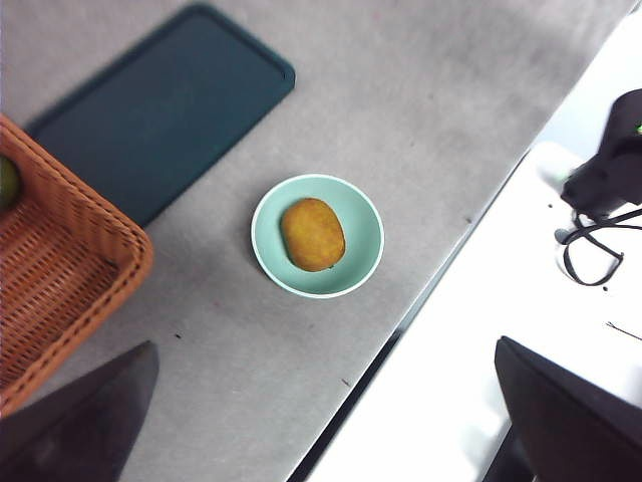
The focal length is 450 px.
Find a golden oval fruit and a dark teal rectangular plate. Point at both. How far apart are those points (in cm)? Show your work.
Golden oval fruit: at (312, 234), depth ~ 42.8 cm
Dark teal rectangular plate: at (161, 105), depth ~ 49.7 cm
Offset across the image ~ 21.8 cm
Depth offset = 49.7 - 42.8 = 6.9 cm
Straight-line distance = sqrt(offset across the image**2 + depth offset**2) = sqrt(21.8**2 + 6.9**2) = 22.9 cm
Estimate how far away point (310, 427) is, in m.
0.402
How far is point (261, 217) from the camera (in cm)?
42.9
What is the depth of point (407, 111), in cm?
54.3
